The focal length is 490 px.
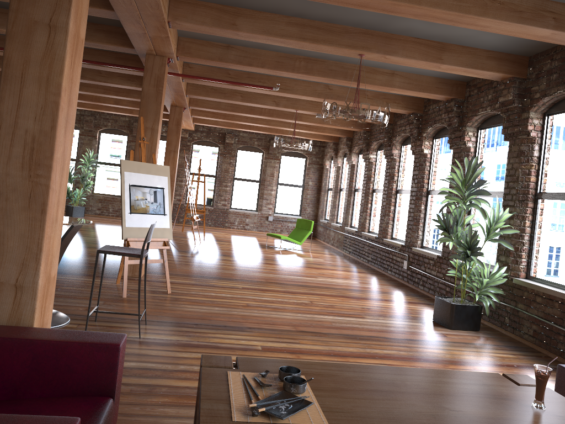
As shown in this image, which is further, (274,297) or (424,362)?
(274,297)

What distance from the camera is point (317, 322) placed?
17.8 ft

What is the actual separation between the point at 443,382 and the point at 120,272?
476 cm

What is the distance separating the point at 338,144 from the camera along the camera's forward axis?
48.2 ft

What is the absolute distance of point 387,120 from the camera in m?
5.63

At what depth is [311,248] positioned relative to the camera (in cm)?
1320

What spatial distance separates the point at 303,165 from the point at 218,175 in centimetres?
288

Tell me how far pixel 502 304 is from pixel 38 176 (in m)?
5.54

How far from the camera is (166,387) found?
10.7 feet

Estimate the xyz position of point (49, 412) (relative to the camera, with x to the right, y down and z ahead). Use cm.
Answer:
(-97, 92, 203)

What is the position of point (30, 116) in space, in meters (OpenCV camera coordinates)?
(-1.24, -0.36, 2.40)

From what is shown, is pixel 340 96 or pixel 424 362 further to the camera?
pixel 340 96

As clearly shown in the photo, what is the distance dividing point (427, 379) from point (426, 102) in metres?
7.14

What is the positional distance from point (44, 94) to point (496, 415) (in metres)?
2.53

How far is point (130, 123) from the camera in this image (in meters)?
15.6

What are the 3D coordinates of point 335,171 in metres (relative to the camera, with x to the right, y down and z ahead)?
(1.60, -0.53, 14.88)

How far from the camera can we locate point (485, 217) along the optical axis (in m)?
5.69

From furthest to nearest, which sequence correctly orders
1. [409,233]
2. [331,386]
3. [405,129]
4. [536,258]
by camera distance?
[405,129] → [409,233] → [536,258] → [331,386]

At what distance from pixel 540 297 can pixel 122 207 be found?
189 inches

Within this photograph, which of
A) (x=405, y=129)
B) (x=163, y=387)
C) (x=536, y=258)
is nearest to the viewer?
(x=163, y=387)

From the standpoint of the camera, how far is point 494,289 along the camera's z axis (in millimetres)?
5776

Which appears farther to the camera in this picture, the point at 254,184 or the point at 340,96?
the point at 254,184

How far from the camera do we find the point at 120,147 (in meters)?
15.8
